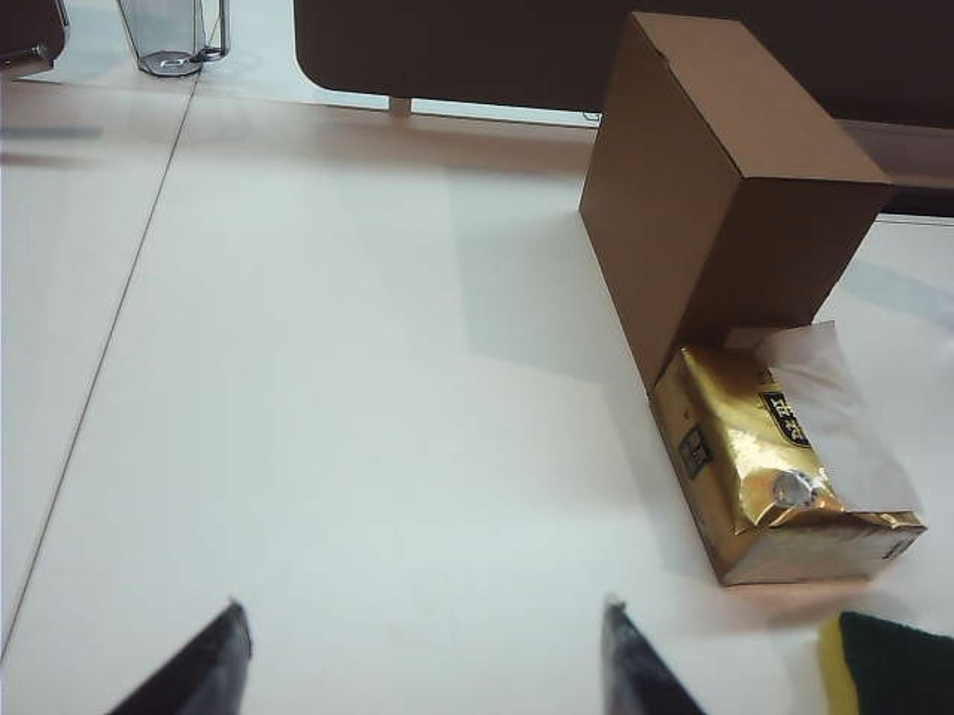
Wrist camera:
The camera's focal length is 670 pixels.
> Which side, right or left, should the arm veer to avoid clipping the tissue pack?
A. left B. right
A
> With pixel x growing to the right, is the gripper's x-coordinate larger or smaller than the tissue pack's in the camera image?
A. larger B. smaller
B
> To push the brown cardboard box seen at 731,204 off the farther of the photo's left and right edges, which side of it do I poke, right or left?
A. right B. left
A
